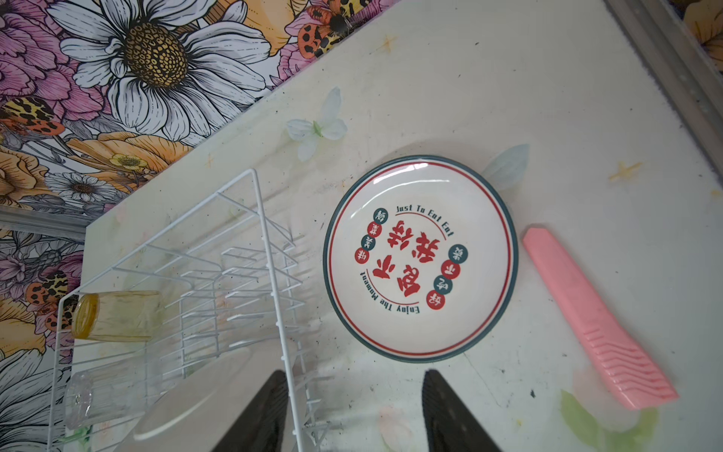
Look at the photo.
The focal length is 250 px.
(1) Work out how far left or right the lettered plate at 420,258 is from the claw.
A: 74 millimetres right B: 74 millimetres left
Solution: A
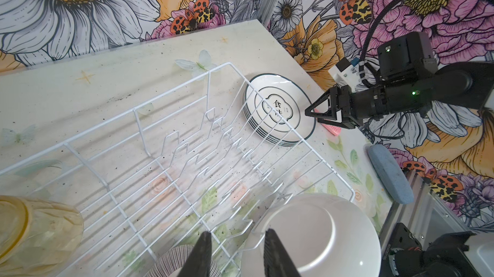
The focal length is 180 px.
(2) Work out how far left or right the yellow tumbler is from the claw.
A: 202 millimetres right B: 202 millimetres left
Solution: B
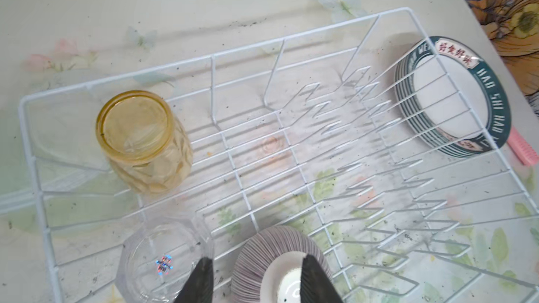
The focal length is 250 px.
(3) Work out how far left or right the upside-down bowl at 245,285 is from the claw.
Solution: 11 millimetres left.
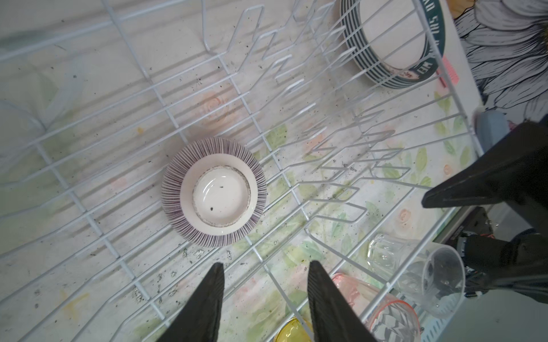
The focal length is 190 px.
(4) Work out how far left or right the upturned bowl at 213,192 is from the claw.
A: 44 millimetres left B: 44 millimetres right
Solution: A
